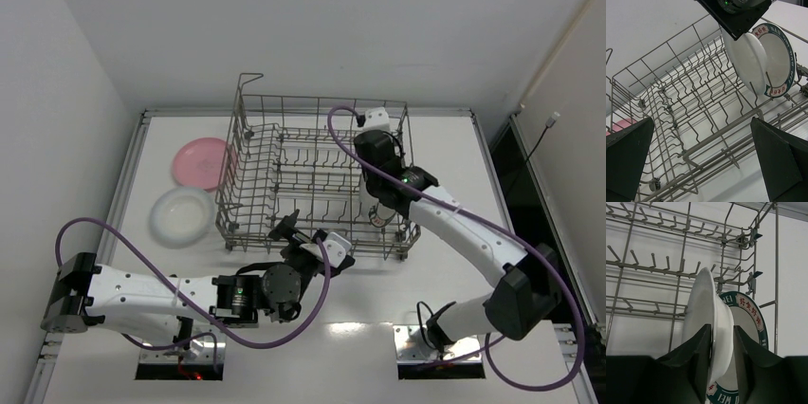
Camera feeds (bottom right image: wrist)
How far is the tines at pixel x=654, y=261 from where the picture was taken?
A) 34.4 cm
B) 70.8 cm
A) 34.4 cm

How far away does the point at x=744, y=320 sit from the point where this was shot?
A) 15.2 cm
B) 24.8 cm
C) 5.7 cm
D) 9.3 cm
B) 24.8 cm

The teal-rimmed plate at pixel x=750, y=313 further away than the point at x=617, y=210?
A) No
B) Yes
A) No

camera distance: the white plate at pixel x=705, y=303 less than the point at x=719, y=357?
A) No
B) Yes
A) No

Need to know the nearer one: the point at x=721, y=245 or the point at x=607, y=297.
A) the point at x=721, y=245
B) the point at x=607, y=297
B) the point at x=607, y=297

Find the distance between the white plate at pixel x=705, y=303 and the teal-rimmed plate at pixel x=750, y=313.
A) 4.0 cm
B) 6.9 cm
B) 6.9 cm

Tell me how far it is between the tines at pixel x=654, y=261 and the point at x=617, y=210.
A) 15.2 cm
B) 27.0 cm
C) 8.5 cm
D) 47.9 cm
A) 15.2 cm

